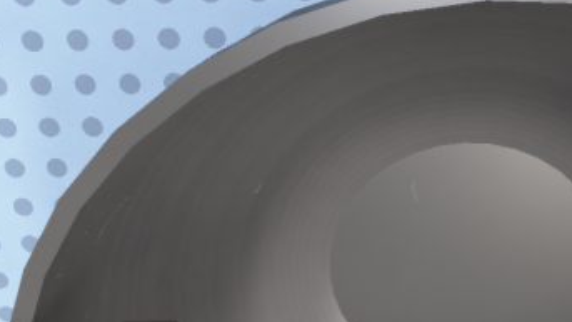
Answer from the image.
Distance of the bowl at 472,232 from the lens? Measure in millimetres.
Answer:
about 178mm
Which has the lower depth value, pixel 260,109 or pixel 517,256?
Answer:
pixel 260,109
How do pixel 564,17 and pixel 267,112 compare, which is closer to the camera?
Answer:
pixel 564,17
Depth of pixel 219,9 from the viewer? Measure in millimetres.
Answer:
about 171mm
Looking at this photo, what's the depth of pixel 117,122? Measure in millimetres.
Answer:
about 183mm
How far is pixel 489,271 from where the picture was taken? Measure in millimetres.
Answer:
about 181mm
